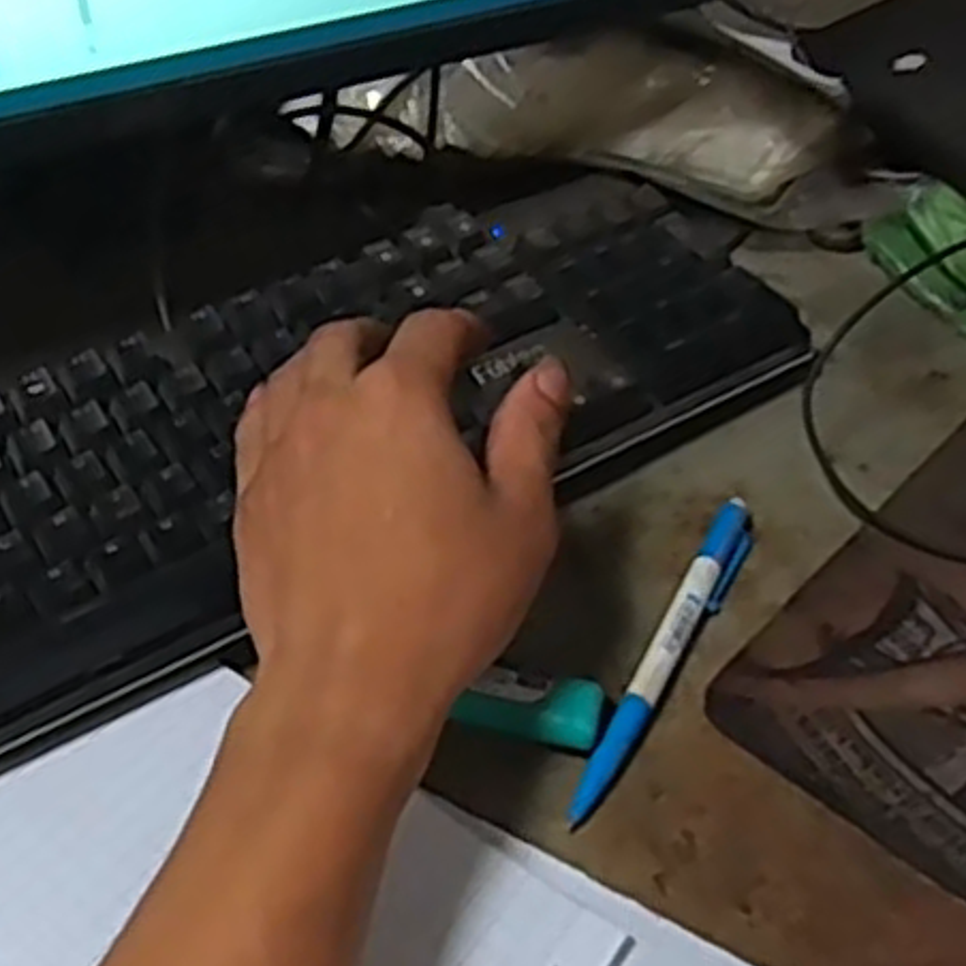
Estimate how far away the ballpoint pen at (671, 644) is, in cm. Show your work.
Edge pixels: (746, 505), (576, 829)
True size across the view ~ 11.5 cm
Size in pixels = sqrt((746 - 576)**2 + (829 - 505)**2) = 366 px
Focal length ~ 1250 px
Depth = focal length * true size / size in pixels = 1250 * 11.5 / 366 = 39.3 cm
